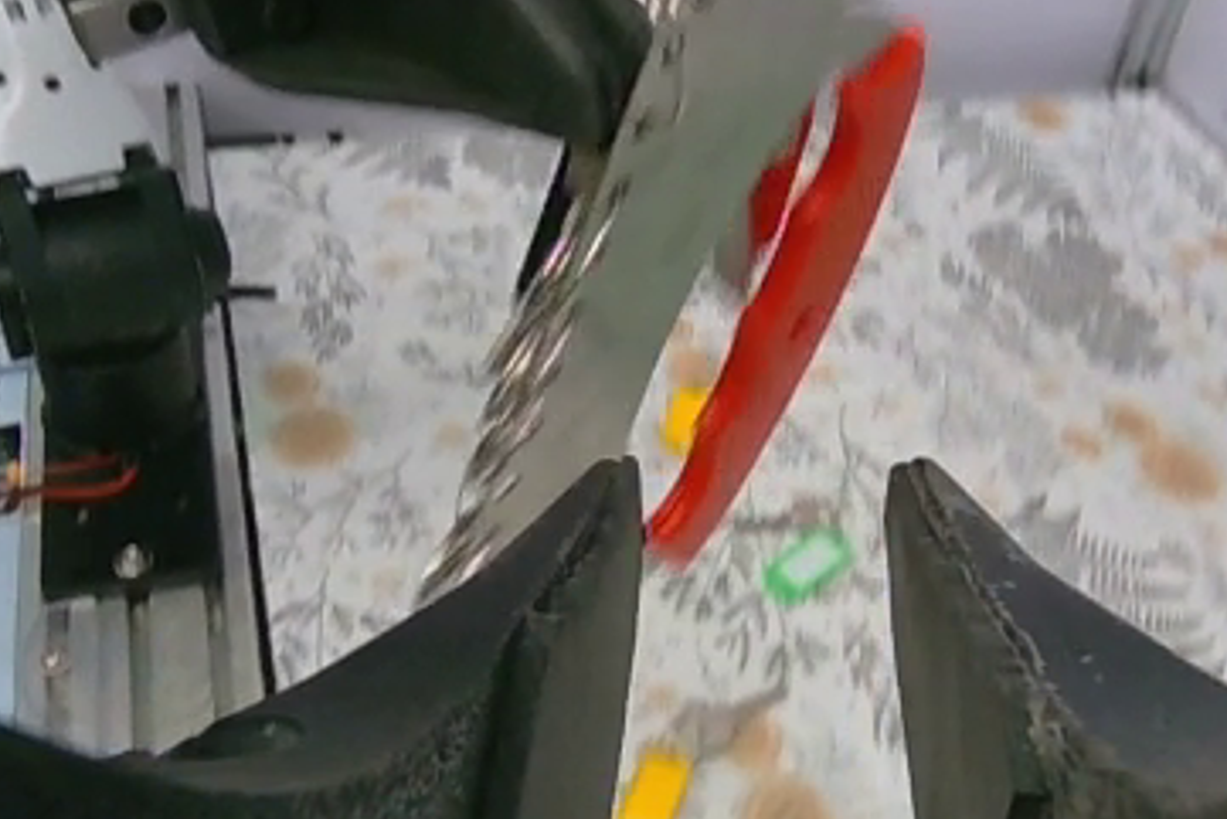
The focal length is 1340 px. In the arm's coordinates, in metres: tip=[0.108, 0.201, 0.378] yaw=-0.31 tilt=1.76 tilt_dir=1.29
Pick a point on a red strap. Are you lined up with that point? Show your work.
Red strap: pixel (824, 219)
Going straight down, the gripper lands: below the picture
Gap right in the picture ≈ 0.008 m
Gap up in the picture ≈ 0.055 m
Picture right, in the arm's axes = (cos(yaw), sin(yaw)) = (cos(-0.31), sin(-0.31)) = (0.952, -0.305)
Picture up, in the arm's axes = (-sin(yaw), cos(yaw)) = (0.305, 0.952)
Move = gap right × picture right + gap up × picture up = 0.008 × (0.952, -0.305) + 0.055 × (0.305, 0.952) = (0.024, 0.050) m
New position = tip + move = (0.108, 0.201) + (0.024, 0.050) = (0.132, 0.251) m
Length of the move = √(0.024² + 0.050²) = 0.055 m
Lined up (within 0.02 m)? 0.055 ≥ 0.02, so no
